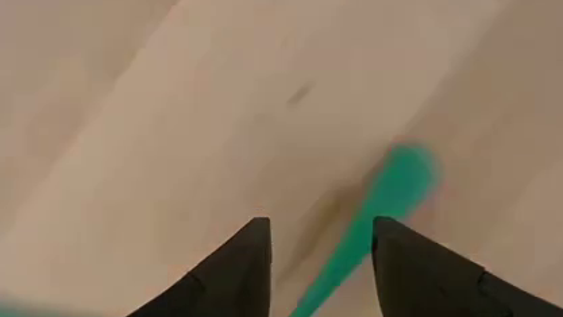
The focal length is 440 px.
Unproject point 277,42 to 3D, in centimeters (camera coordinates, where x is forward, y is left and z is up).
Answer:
(15.2, 0.1, 4.0)

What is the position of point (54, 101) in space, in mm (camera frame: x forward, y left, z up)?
(156, 81, 20)

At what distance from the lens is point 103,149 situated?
15.6 centimetres

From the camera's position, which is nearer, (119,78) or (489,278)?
(489,278)

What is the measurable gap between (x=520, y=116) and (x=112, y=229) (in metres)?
0.148

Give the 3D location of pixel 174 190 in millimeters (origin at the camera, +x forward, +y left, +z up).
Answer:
(155, 38, -12)

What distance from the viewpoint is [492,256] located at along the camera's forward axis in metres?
0.151

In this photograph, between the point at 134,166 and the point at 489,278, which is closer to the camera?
the point at 489,278

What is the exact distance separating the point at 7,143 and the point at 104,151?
0.119 ft

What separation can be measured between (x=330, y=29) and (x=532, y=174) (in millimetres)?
86

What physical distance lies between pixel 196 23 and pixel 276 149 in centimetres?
5.2

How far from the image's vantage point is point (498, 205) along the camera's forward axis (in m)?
0.151

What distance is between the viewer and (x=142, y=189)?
0.509 feet

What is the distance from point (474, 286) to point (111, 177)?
0.127 metres

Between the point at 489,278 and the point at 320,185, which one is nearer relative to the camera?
the point at 489,278

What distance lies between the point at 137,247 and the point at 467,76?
0.130 meters

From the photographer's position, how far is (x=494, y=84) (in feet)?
0.492

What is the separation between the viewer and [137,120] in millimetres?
155

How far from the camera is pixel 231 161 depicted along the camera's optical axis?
154mm

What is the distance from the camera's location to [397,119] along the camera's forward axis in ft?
0.496

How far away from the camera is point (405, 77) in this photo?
151 mm
